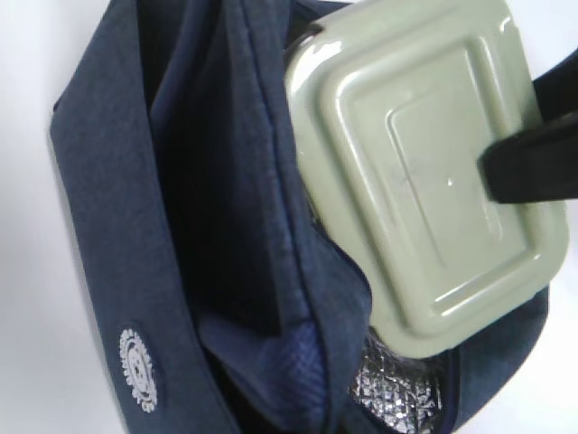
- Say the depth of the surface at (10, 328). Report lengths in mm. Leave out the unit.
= 231
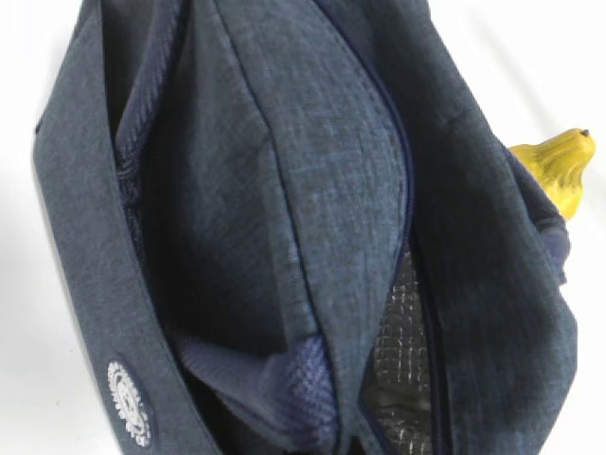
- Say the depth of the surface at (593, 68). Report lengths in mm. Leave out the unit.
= 473
